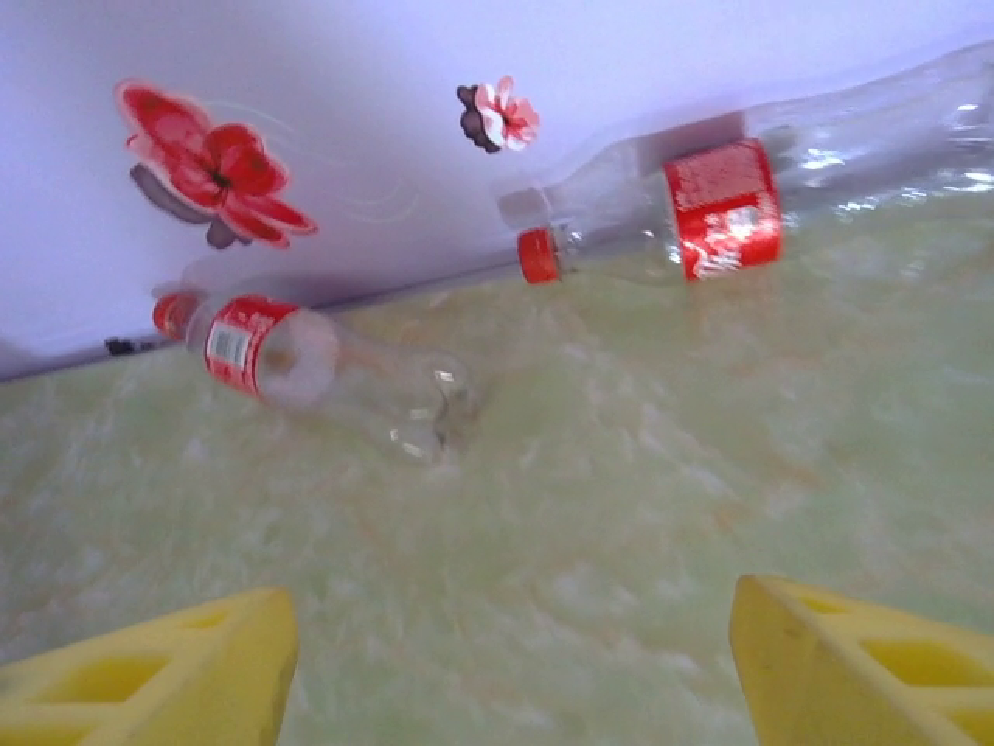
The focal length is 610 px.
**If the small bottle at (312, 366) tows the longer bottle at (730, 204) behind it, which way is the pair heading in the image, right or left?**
left

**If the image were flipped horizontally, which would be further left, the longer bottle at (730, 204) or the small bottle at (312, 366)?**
the longer bottle

